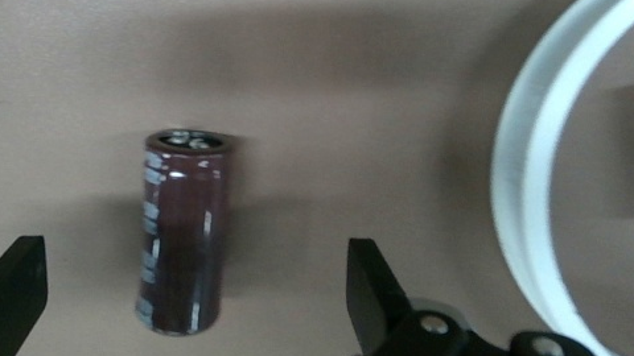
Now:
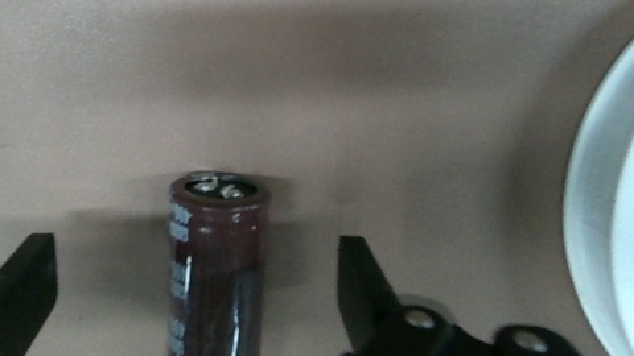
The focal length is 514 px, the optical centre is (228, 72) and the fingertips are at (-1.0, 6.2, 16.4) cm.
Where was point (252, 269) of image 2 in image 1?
[215, 212]
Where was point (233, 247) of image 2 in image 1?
[198, 190]
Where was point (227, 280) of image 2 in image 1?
[193, 220]
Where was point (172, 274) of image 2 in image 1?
[144, 213]
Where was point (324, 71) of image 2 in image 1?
[294, 68]
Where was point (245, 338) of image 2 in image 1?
[207, 272]
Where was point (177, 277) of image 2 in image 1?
[149, 215]
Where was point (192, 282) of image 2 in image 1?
[161, 222]
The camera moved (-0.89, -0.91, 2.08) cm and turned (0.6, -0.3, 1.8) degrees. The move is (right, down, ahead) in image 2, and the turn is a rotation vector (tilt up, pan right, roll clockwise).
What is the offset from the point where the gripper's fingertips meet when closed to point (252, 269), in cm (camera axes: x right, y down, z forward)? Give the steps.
Same point in image 1: (215, 212)
Lens distortion: small
Corrected for the turn = (215, 212) rotated by (-0.6, 0.3, -1.8) degrees = (222, 218)
Parallax in y = 218 - 269 = -51 px
Pixels from centre = 218 - 72 = 146 px
Depth = (focal length × move down - pixels from centre × move ahead) / parallax = (514 × (-0.91) - 146 × 2.08) / (-51) = (-467.74 - 303.68) / (-51) = -771.42 / (-51) = 15.1 cm
Right of the camera = (x - centre x) × depth / focal length = (252 - 228) × 15.1 / 514 = 0.7 cm
Down from the camera = (y - centre y) × depth / focal length = (269 - 72) × 15.1 / 514 = 5.8 cm
From the fingertips = (right, down, depth) - fingertips = (0.7, 5.8, 15.1) - (-1.0, 6.2, 16.4) = (1.7, -0.4, -1.3) cm
Is that point where the fingertips would close? yes
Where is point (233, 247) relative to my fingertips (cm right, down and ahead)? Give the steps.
Same point in image 1: (198, 190)
Lens distortion: small
Corrected for the turn = (198, 190) rotated by (-0.6, 0.3, -1.8) degrees = (204, 196)
Parallax in y = 196 - 247 = -51 px
Pixels from centre = 196 - 72 = 124 px
Depth = (focal length × move down - pixels from centre × move ahead) / parallax = (514 × (-0.91) - 124 × 2.08) / (-51) = (-467.74 - 257.92) / (-51) = -725.66 / (-51) = 14.2 cm
Right of the camera = (x - centre x) × depth / focal length = (233 - 228) × 14.2 / 514 = 0.1 cm
Down from the camera = (y - centre y) × depth / focal length = (247 - 72) × 14.2 / 514 = 4.8 cm
From the fingertips = (right, down, depth) - fingertips = (0.1, 4.8, 14.2) - (-1.0, 6.2, 16.4) = (1.1, -1.4, -2.2) cm
Is that point where the fingertips would close? maybe
